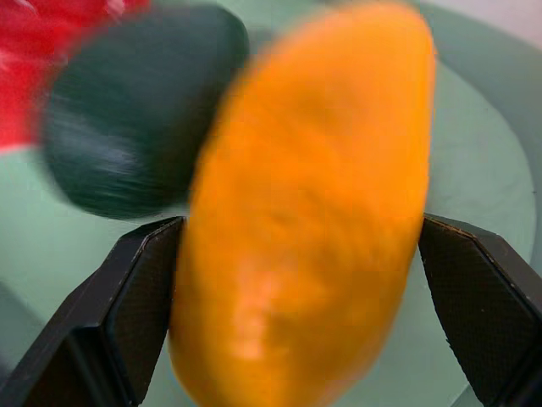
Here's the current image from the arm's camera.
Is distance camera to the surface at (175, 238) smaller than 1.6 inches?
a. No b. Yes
a

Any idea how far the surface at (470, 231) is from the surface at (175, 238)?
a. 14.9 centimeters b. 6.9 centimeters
b

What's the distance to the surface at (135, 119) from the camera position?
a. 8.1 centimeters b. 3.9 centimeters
a

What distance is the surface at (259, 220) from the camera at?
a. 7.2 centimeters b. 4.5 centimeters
a

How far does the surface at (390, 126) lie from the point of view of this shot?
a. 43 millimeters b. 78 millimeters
b

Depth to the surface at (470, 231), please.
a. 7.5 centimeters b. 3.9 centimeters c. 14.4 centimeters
a

